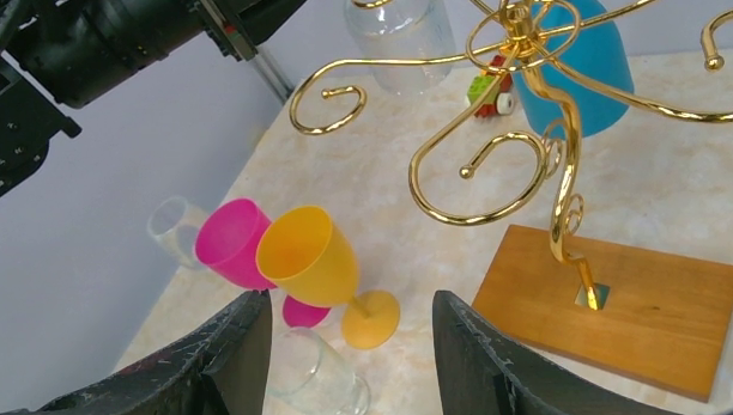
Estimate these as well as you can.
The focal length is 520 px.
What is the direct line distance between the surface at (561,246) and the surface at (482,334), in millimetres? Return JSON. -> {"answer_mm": 294}
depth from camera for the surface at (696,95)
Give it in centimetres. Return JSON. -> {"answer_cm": 58.6}
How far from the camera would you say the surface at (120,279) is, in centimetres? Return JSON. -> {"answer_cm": 80.6}
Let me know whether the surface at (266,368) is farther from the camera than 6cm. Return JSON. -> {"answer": true}
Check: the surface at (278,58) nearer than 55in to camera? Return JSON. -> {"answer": true}
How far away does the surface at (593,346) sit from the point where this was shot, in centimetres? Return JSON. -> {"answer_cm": 45.0}
